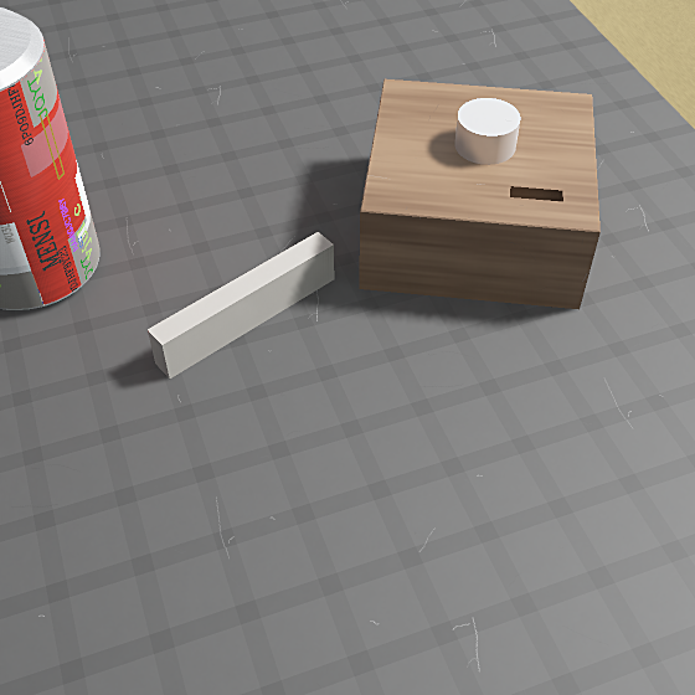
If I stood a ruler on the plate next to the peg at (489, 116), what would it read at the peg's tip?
1.6 centimetres

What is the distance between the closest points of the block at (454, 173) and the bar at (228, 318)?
1.3 centimetres

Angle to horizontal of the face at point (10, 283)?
90°

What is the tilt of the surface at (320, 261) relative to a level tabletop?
89°

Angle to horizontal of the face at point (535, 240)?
90°

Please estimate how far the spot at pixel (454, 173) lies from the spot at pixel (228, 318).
12.2 centimetres

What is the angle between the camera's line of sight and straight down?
40°

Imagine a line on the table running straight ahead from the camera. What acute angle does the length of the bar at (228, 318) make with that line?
50°

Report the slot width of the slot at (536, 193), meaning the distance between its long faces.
0.8 centimetres

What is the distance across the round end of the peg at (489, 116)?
2.8 centimetres

